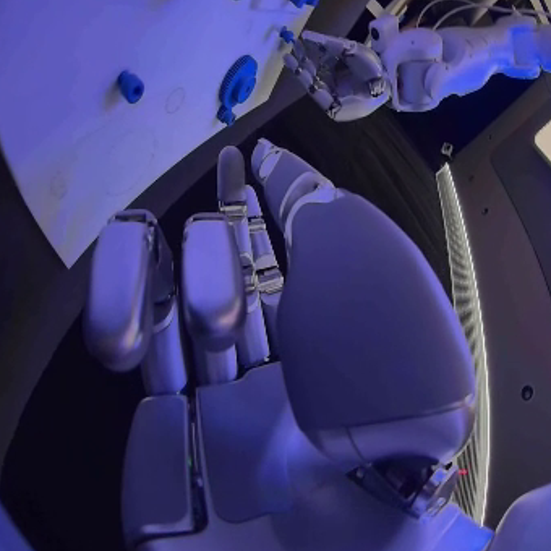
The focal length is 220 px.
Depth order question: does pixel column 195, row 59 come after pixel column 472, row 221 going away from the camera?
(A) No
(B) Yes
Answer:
A
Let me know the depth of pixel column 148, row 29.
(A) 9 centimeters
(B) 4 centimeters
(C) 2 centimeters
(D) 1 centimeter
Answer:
A
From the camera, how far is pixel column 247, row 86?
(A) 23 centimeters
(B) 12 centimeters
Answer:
A
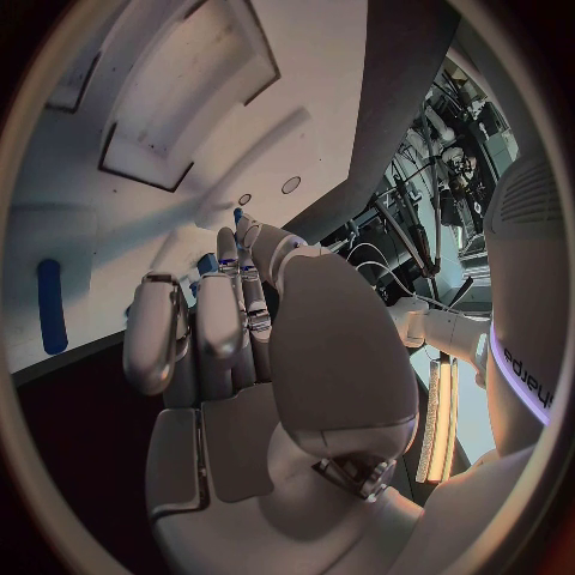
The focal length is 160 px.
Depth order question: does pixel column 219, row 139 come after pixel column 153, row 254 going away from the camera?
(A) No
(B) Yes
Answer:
A
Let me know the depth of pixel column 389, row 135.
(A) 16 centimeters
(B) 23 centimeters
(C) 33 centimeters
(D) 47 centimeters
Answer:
A
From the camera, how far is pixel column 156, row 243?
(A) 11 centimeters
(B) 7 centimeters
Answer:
A
